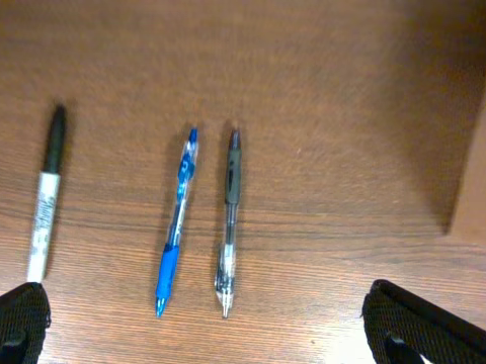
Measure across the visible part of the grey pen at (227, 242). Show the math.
True size ≈ 13.2 cm
Opposite edges: (222, 306), (236, 131)
Apparent size = sqrt((236 - 222)^2 + (306 - 131)^2) = 176 px
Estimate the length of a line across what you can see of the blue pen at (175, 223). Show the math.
True size ≈ 14.4 cm
Opposite edges: (158, 317), (194, 128)
Apparent size = sqrt((194 - 158)^2 + (317 - 128)^2) = 192 px
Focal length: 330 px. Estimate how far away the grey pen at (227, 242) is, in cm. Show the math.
Depth = focal length * true size / apparent size = 330 * 13.2 / 176 = 24.8 cm
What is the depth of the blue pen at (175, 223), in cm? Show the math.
Depth = focal length * true size / apparent size = 330 * 14.4 / 192 = 24.8 cm
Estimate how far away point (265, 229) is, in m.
0.254
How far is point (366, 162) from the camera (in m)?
0.253
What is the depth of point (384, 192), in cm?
25.5
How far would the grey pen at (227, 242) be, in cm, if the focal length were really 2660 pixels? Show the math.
Depth = focal length * true size / apparent size = 2660 * 13.2 / 176 = 199.5 cm
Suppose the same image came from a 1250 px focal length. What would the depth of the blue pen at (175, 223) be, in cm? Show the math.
Depth = focal length * true size / apparent size = 1250 * 14.4 / 192 = 93.8 cm
